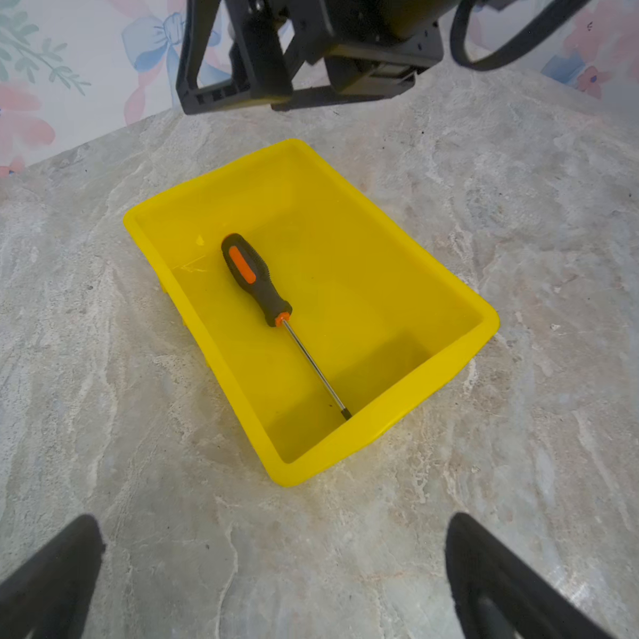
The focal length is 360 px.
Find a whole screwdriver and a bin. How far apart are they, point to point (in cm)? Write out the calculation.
Whole screwdriver: pixel (256, 279), depth ~ 31.3 cm
Bin: pixel (323, 461), depth ~ 19.7 cm
Difference across the image ~ 11.5 cm
Depth difference = 31.3 - 19.7 = 11.6 cm
Total distance = sqrt(difference across the image**2 + depth difference**2) = sqrt(11.5**2 + 11.6**2) = 16.3 cm
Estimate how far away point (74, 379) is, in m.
0.302
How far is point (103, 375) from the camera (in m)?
0.303
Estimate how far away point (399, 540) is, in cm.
23.8
